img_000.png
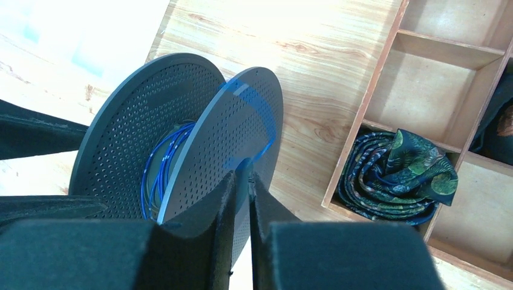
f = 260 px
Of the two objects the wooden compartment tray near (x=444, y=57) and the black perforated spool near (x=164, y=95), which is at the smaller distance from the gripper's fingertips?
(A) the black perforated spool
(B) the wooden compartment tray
A

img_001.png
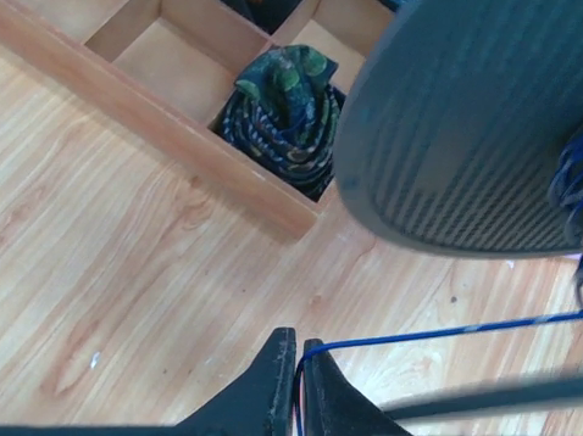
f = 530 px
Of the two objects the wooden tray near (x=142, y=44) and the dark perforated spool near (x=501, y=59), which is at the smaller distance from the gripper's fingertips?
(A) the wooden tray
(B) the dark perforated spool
B

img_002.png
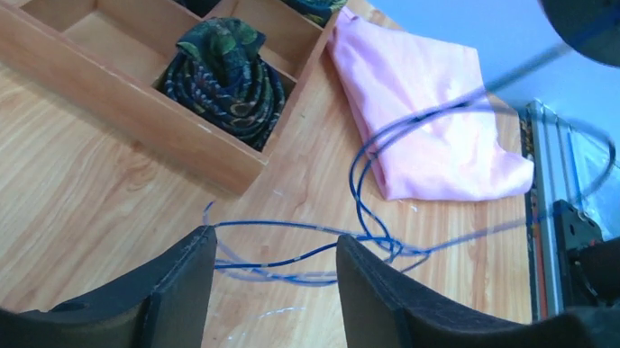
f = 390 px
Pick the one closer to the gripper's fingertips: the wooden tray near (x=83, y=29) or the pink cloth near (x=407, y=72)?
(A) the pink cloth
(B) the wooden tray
B

